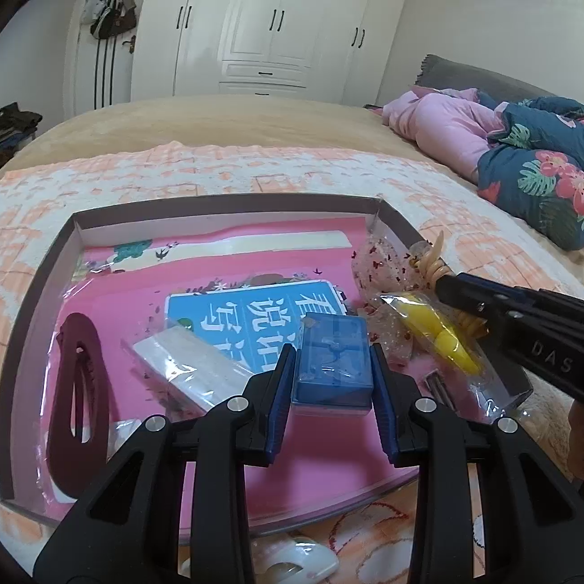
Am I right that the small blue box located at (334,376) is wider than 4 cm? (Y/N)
N
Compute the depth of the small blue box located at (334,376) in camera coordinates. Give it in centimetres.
approx. 9.9 cm
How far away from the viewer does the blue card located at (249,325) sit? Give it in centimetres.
approx. 16.7 cm
